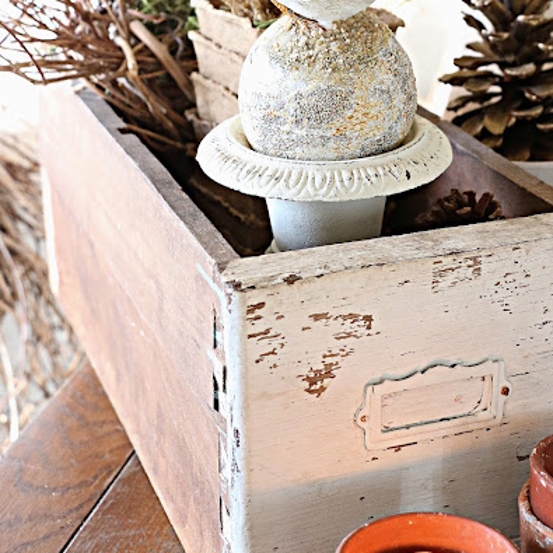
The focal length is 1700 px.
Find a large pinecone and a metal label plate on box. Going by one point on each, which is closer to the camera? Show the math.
Large pinecone: pixel (522, 66), depth ≈ 108.8 cm
Metal label plate on box: pixel (433, 402), depth ≈ 83.6 cm
Compare the depths: 83.6 < 108.8
Closer: metal label plate on box
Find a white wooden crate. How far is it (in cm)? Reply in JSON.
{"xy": [319, 359], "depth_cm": 80.6}
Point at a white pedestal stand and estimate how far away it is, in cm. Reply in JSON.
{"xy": [324, 182], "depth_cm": 83.4}
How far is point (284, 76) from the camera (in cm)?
83.8
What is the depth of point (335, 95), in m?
0.83
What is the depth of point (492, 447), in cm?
86.1
